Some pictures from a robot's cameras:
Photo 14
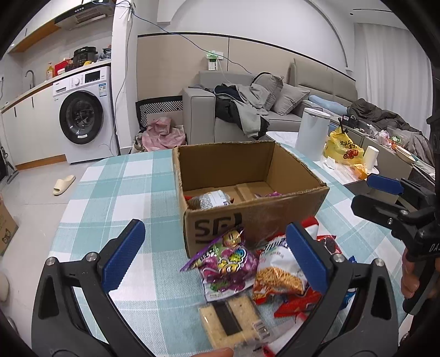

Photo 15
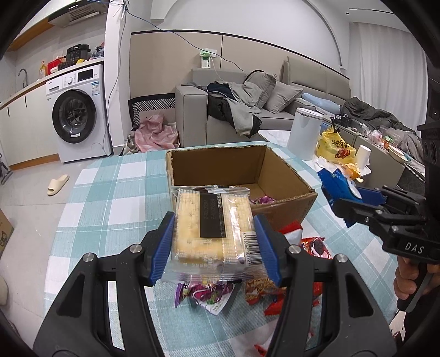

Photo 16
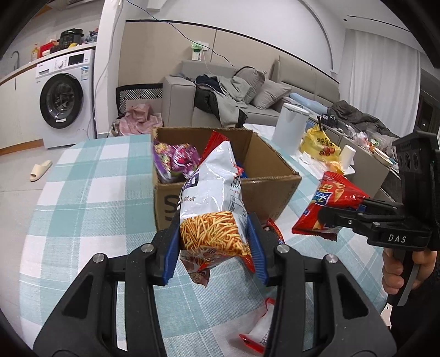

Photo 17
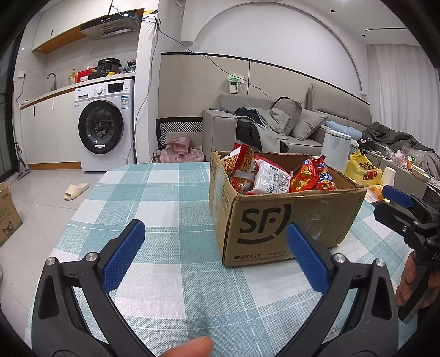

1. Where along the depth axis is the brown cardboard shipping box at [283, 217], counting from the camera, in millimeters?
approximately 194 mm
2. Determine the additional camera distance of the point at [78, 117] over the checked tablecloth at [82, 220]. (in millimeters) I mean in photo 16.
approximately 1023 mm
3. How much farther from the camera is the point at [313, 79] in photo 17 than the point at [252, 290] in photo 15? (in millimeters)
1866 mm
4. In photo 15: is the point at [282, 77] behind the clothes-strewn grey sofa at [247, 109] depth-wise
yes
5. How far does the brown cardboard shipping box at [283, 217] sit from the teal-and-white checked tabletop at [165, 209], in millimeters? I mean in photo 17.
approximately 261 mm
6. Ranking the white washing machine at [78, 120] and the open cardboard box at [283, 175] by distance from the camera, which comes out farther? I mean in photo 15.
the white washing machine
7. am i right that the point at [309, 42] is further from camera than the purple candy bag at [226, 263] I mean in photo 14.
yes
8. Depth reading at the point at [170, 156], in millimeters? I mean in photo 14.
approximately 593 mm
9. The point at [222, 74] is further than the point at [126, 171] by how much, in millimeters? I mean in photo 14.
approximately 1313 mm
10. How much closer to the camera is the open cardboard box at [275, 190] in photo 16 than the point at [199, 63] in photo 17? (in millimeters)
1545 mm
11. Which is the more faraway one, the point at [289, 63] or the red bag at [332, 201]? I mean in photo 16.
the point at [289, 63]
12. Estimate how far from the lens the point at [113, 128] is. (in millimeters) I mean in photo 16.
approximately 1611 mm
